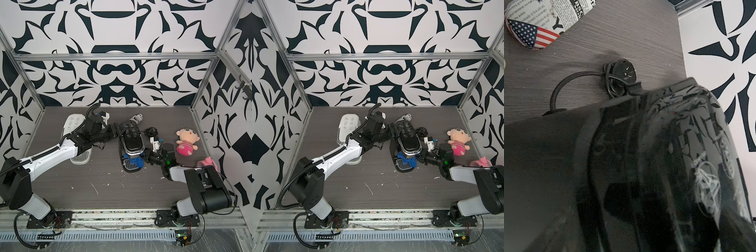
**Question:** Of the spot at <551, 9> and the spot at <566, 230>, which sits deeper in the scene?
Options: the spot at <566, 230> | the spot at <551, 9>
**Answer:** the spot at <551, 9>

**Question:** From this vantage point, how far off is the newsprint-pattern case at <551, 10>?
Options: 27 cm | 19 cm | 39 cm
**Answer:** 27 cm

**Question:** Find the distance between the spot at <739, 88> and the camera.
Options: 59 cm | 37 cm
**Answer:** 59 cm

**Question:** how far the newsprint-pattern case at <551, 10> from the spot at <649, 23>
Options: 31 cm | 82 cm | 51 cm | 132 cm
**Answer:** 31 cm

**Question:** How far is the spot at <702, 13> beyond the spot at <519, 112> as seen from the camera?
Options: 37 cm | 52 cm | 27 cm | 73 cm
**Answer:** 37 cm

